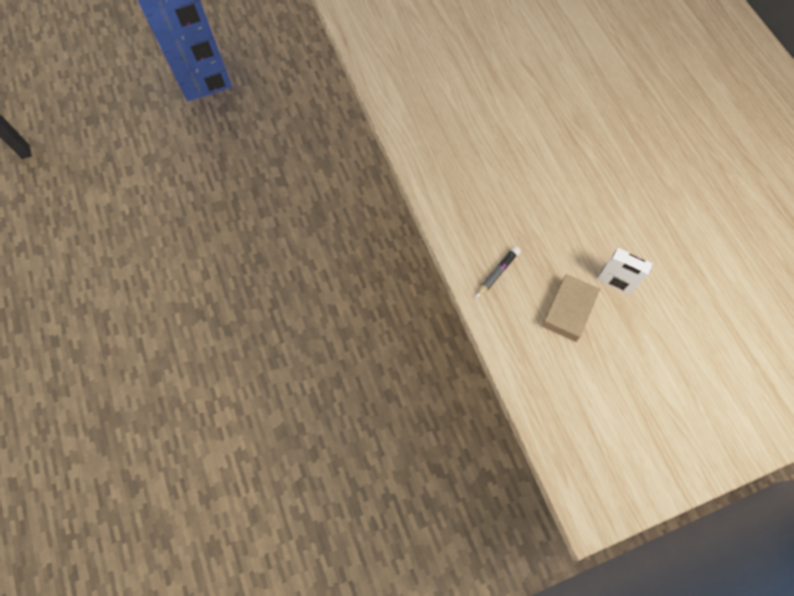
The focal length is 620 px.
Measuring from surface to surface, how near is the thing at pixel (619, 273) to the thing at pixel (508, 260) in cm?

14 centimetres

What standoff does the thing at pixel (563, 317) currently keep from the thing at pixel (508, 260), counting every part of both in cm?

9 centimetres

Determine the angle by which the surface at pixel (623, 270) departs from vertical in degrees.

1 deg

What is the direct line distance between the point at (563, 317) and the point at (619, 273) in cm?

12 centimetres

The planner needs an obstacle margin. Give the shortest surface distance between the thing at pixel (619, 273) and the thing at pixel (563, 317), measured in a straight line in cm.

3 centimetres

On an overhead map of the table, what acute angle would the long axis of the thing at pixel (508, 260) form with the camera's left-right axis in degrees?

50 deg

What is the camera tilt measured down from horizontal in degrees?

69 deg

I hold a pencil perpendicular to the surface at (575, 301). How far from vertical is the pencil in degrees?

0 deg

